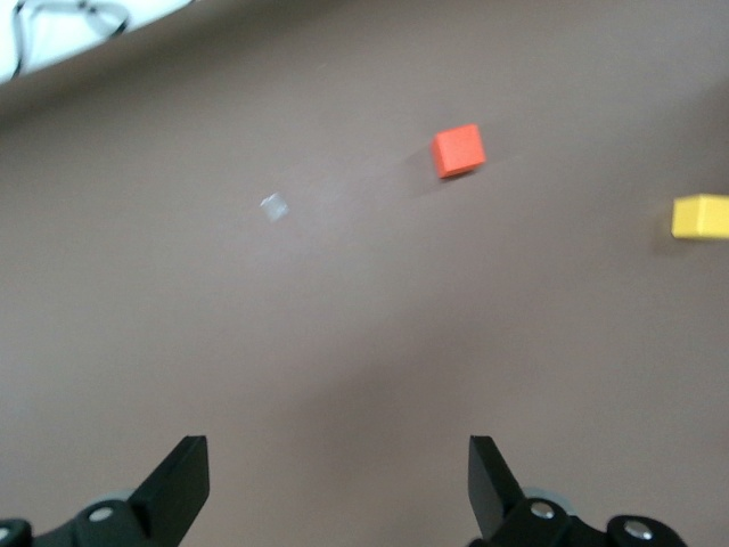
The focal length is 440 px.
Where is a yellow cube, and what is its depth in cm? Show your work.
Location: (702, 213)
Opposite edges: (700, 194), (700, 238)
Size in the image = 238 - 194 = 44 px
Real size ≈ 5.7 cm
Depth = focal length · real size / size in the image = 440 · 5.7 / 44 = 57.0 cm
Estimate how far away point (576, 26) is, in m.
0.588
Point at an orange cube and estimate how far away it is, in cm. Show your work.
Location: (457, 148)
Opposite edges: (434, 157), (482, 144)
Size in the image = √((482 - 434)² + (157 - 144)²) = 50 px
Real size ≈ 6.1 cm
Depth = focal length · real size / size in the image = 440 · 6.1 / 50 = 53.7 cm
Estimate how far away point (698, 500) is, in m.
0.632
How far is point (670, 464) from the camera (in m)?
0.627
